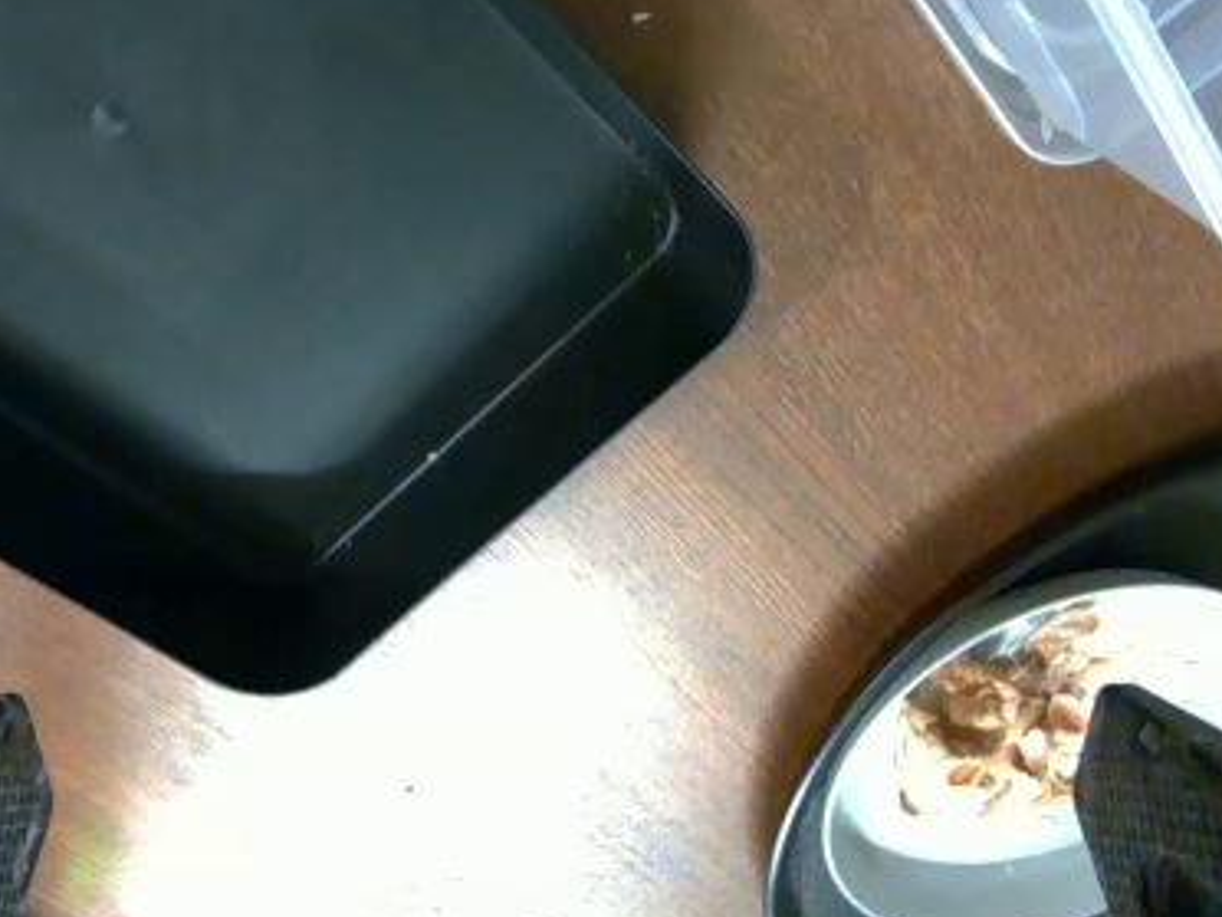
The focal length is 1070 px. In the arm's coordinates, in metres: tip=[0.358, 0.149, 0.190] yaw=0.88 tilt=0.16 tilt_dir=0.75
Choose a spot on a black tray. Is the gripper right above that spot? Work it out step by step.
Black tray: at (83, 159)
Going straight down, the gripper lands at: (449, 143)
Gap right in the picture ~ -0.090 m
Gap up in the picture ~ -0.001 m
Picture right, in the arm's axes = (cos(yaw), sin(yaw)) = (cos(0.88), sin(0.88)) = (0.637, 0.771)
Picture up, in the arm's axes = (-sin(yaw), cos(yaw)) = (-0.771, 0.637)
Move = gap right * picture right + gap up * picture up = -0.090 * (0.637, 0.771) + (-0.001) * (-0.771, 0.637) = (-0.057, -0.070) m
New position = tip + move = (0.358, 0.149) + (-0.057, -0.070) = (0.301, 0.079) m
Distance to move = sqrt((-0.057)**2 + (-0.070)**2) = 0.090 m
Lined up (within 0.02 m)? 0.090 >= 0.02, so no
